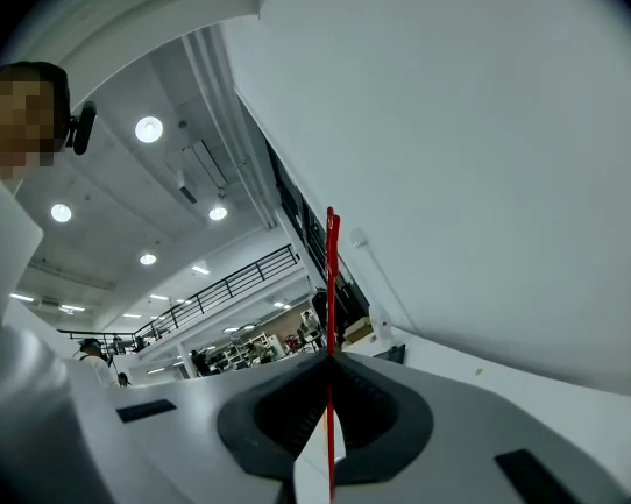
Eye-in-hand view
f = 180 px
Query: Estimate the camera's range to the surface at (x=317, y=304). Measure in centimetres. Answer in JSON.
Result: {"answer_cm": 348}
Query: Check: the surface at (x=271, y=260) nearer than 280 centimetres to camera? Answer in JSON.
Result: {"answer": false}
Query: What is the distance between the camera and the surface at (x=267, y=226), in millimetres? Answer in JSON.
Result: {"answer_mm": 5854}
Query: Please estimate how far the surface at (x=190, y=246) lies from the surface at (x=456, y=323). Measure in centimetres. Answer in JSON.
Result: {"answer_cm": 655}
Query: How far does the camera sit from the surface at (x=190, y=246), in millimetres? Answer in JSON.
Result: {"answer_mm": 5148}
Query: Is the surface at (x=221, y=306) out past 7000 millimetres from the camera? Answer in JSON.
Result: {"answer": false}
